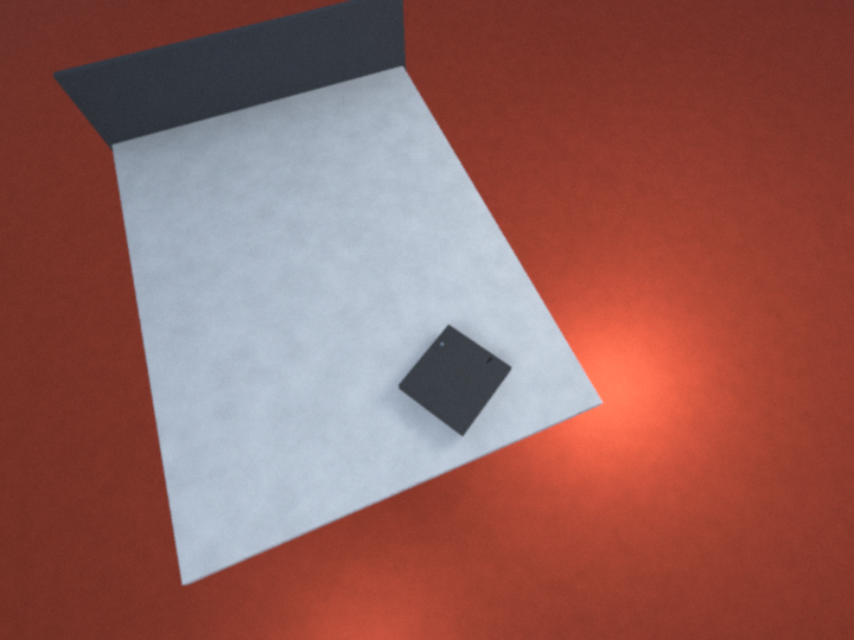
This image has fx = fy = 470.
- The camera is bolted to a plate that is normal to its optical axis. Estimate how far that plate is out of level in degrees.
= 26
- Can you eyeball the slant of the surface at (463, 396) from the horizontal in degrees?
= 0
